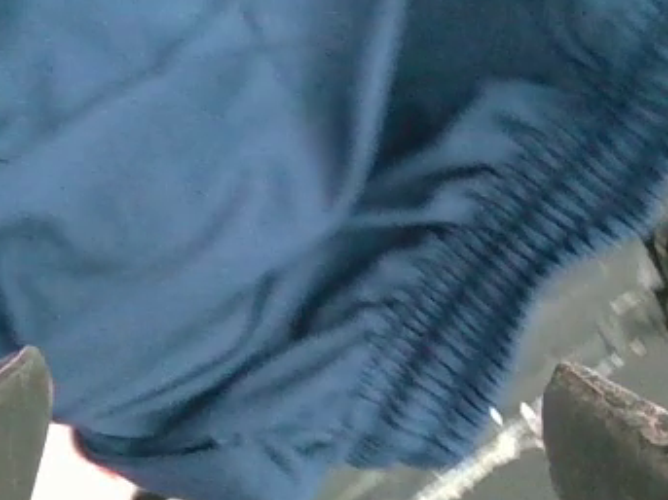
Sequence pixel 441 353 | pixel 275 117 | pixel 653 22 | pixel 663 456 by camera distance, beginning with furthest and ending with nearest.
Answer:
pixel 441 353, pixel 275 117, pixel 653 22, pixel 663 456

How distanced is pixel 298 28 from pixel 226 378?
0.12 metres

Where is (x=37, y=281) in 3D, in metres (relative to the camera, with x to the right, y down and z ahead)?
(-0.082, 0.009, 0.229)

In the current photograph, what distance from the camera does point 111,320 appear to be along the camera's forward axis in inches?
9.50

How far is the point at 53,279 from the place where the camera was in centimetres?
23.1

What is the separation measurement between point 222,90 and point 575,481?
0.523ft

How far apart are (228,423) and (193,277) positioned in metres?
0.06

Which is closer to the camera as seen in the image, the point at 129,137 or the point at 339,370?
the point at 129,137

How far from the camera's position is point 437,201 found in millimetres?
264

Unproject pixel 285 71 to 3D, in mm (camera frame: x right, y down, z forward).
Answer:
(-15, -54, 255)

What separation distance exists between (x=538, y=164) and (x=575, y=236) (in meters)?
0.02

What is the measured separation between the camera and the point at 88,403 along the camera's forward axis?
252mm

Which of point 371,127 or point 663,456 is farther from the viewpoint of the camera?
point 371,127

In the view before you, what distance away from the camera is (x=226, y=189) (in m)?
0.25

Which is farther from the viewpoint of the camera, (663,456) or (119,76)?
(119,76)

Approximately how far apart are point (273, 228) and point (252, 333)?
0.04 meters

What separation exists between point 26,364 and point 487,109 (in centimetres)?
16.6

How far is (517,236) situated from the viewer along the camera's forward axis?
260 mm

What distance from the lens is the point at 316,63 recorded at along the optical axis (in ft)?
0.84

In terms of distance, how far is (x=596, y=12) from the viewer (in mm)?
234

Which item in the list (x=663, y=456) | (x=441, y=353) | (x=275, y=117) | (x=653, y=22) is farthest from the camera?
(x=441, y=353)

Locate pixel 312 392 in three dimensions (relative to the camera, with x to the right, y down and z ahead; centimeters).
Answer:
(-0.7, 4.8, 28.4)

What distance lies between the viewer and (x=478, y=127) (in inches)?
10.08
